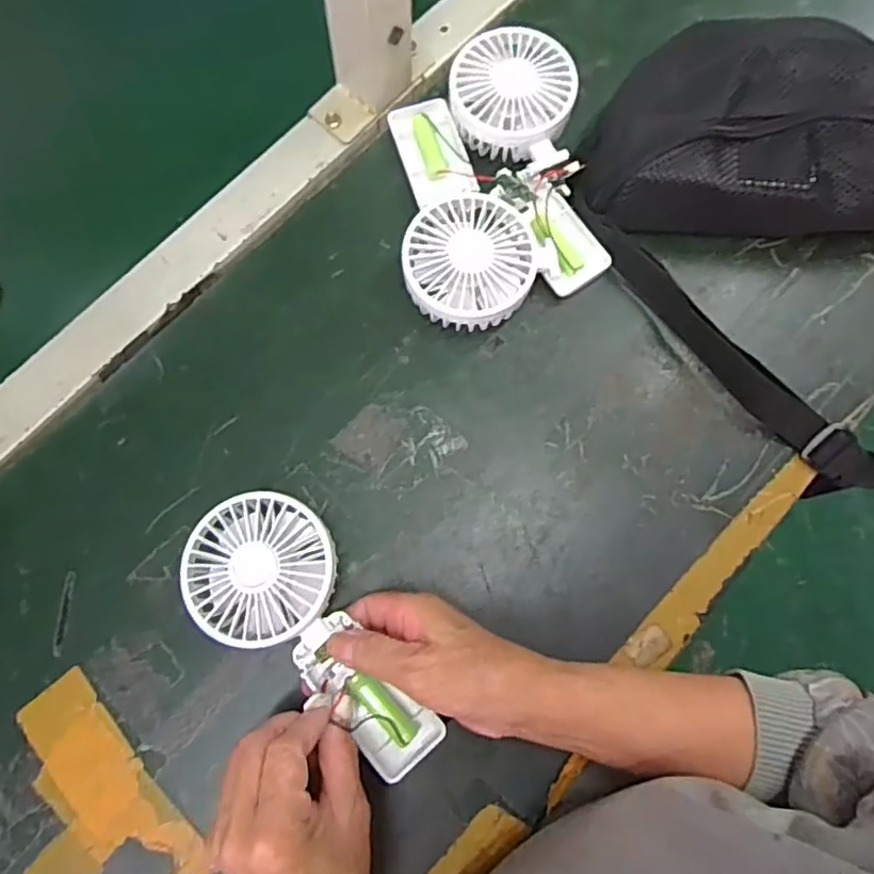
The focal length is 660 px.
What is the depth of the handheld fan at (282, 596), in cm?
38.3
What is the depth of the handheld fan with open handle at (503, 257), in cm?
45.1
